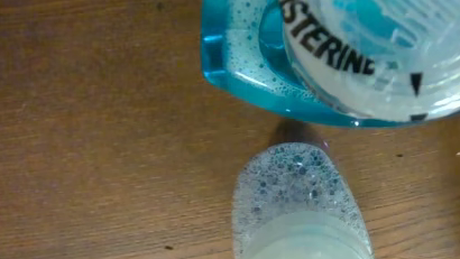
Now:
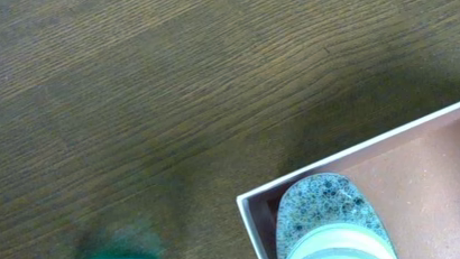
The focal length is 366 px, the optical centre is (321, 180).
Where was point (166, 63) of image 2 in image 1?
out of view
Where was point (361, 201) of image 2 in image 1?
moved
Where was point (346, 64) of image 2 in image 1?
out of view
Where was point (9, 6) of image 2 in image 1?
out of view
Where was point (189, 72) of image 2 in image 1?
out of view
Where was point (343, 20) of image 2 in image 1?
out of view
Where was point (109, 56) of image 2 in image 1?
out of view
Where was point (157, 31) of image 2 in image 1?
out of view
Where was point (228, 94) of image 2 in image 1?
out of view
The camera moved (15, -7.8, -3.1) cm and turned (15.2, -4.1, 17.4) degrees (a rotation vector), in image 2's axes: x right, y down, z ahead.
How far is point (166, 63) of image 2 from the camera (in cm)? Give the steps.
Match in image 1: out of view, so can't triangulate
Estimated depth ≈ 26.3 cm
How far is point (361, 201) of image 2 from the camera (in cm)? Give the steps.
Match in image 1: it moved, so can't triangulate
Estimated depth ≈ 14.7 cm
